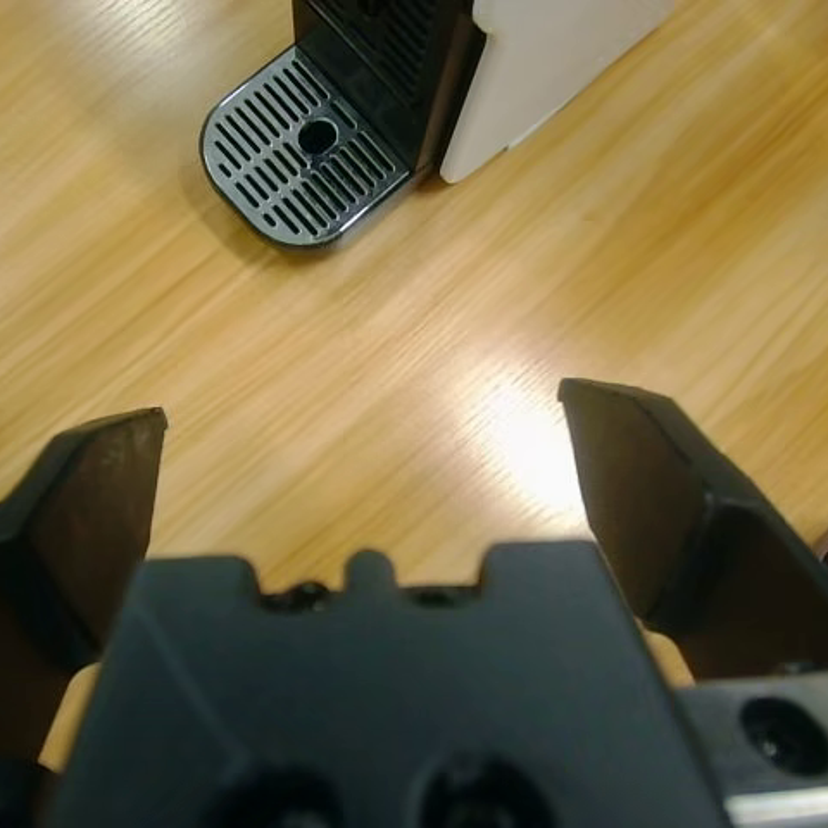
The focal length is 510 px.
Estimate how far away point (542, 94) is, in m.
0.24
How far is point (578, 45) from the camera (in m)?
0.22
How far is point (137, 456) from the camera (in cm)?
10.7
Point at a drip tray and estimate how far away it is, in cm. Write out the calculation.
Position in the image: (292, 154)
Edges: (235, 92), (353, 223)
Span in the image = √((353 − 235)² + (223 − 92)²) = 176 px
True span ≈ 8.4 cm
Distance = focal length × true span ÷ span in the image = 510 × 8.4 ÷ 176 = 24.3 cm
